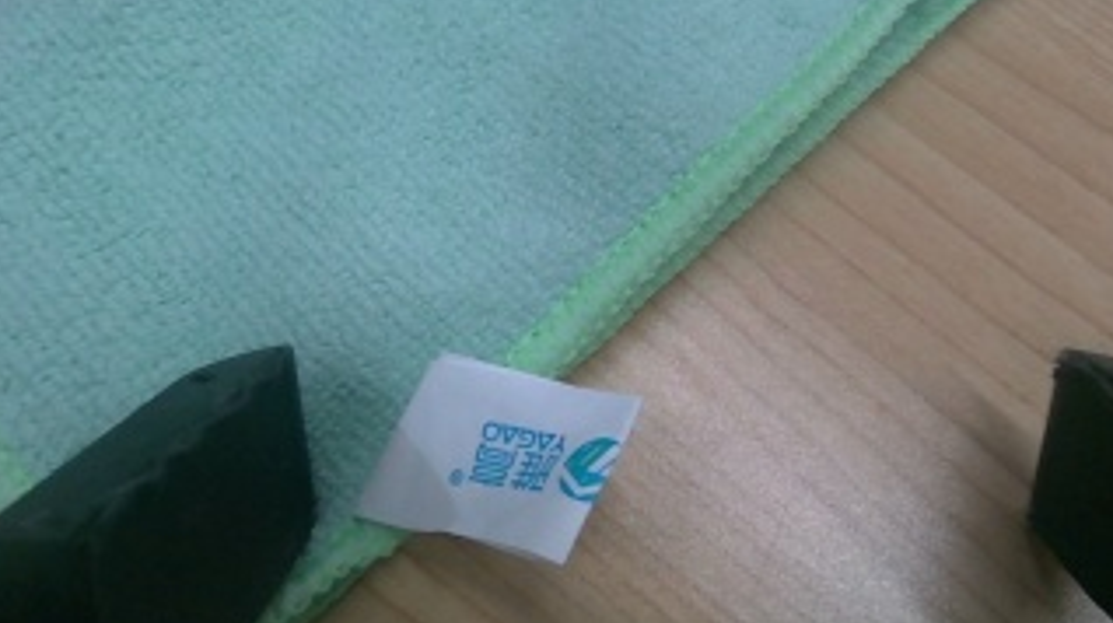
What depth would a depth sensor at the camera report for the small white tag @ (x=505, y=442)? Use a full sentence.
By my estimate, the small white tag @ (x=505, y=442) is 92 millimeters from the camera.
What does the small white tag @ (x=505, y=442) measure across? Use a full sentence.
The physical width of the small white tag @ (x=505, y=442) comes out to 27 millimeters.
